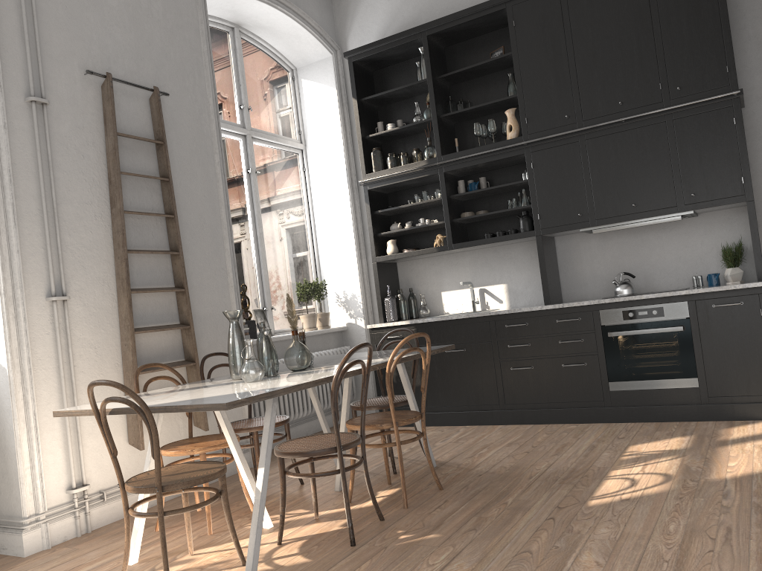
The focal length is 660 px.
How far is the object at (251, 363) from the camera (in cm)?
338.7
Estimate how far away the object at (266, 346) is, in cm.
368.4
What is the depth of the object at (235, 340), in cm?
365.6
